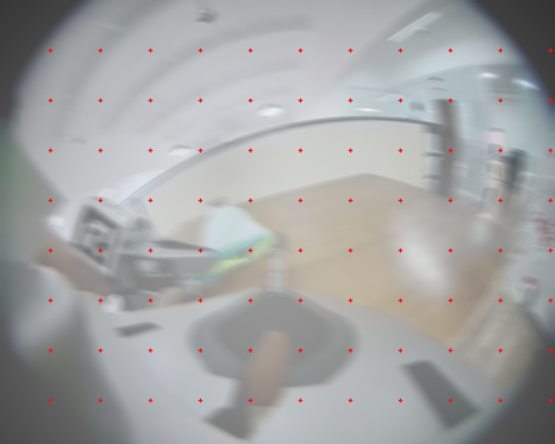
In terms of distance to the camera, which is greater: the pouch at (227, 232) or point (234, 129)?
point (234, 129)

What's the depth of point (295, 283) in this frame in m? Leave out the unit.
0.163

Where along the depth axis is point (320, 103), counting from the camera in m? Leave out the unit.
2.630

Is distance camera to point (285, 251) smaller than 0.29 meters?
yes

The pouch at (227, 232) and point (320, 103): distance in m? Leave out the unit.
4.103

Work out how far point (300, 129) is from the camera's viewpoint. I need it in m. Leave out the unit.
0.467

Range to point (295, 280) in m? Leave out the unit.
0.167

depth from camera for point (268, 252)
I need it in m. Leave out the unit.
0.233

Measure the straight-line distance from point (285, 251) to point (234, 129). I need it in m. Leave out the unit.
4.761

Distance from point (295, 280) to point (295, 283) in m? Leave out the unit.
0.004

